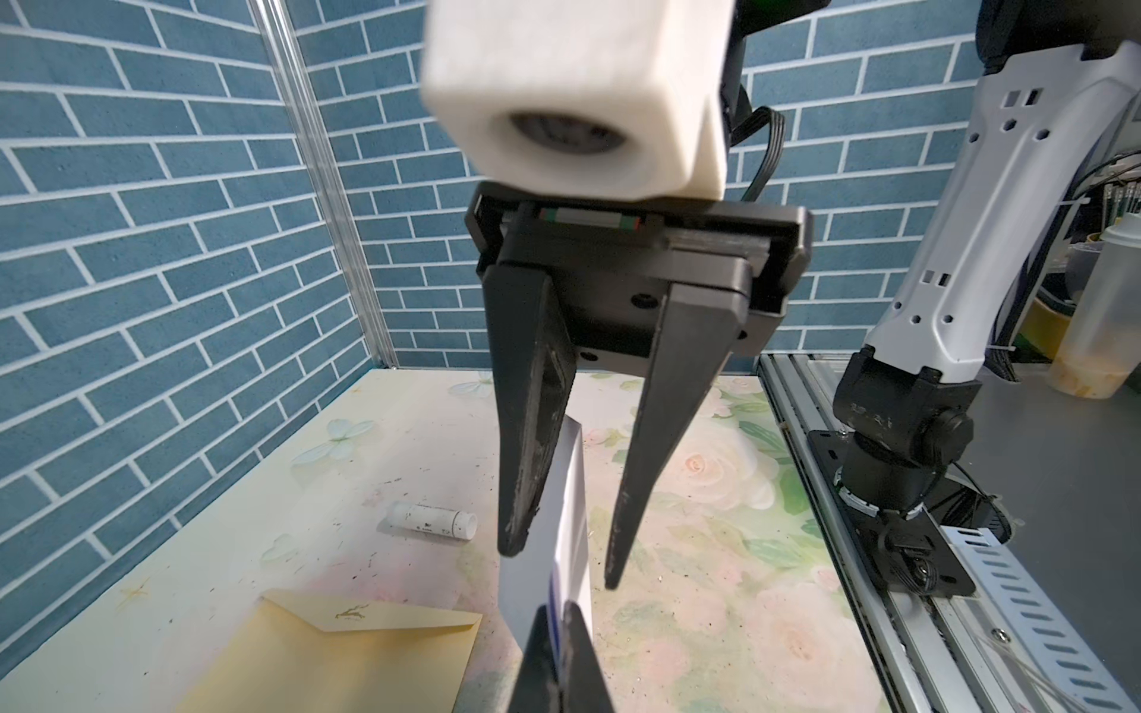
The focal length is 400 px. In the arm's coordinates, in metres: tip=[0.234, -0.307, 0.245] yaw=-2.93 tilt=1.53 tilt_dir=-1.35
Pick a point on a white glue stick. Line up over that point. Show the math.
White glue stick: at (453, 523)
Going straight down, the gripper lands at: (551, 621)
Error right in the image ≈ -0.125 m
Error up in the image ≈ 0.245 m
Image right, in the arm's axes = (cos(yaw), sin(yaw)) = (cos(-2.93), sin(-2.93)) = (-0.978, -0.210)
Image up, in the arm's axes = (-sin(yaw), cos(yaw)) = (0.210, -0.978)
Move = error right × image right + error up × image up = -0.125 × (-0.978, -0.210) + 0.245 × (0.210, -0.978) = (0.174, -0.213) m
Goal = tip + move = (0.234, -0.307) + (0.174, -0.213) = (0.408, -0.520) m
Distance to move = √(0.174² + (-0.213)²) = 0.275 m
Lined up already (within 0.02 m)? 0.275 ≥ 0.02, so no
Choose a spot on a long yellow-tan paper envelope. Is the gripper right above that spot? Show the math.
Long yellow-tan paper envelope: at (330, 655)
Going straight down, the gripper lands at: (551, 621)
Error right in the image ≈ -0.215 m
Error up in the image ≈ 0.139 m (measured in the arm's xy plane; from this camera angle, the point appears below the landing spot)
Image right, in the arm's axes = (cos(yaw), sin(yaw)) = (cos(-2.93), sin(-2.93)) = (-0.978, -0.210)
Image up, in the arm's axes = (-sin(yaw), cos(yaw)) = (0.210, -0.978)
Move = error right × image right + error up × image up = -0.215 × (-0.978, -0.210) + 0.139 × (0.210, -0.978) = (0.239, -0.091) m
Goal = tip + move = (0.234, -0.307) + (0.239, -0.091) = (0.473, -0.398) m
Distance to move = √(0.239² + (-0.091)²) = 0.256 m
Lined up (within 0.02 m)? 0.256 ≥ 0.02, so no
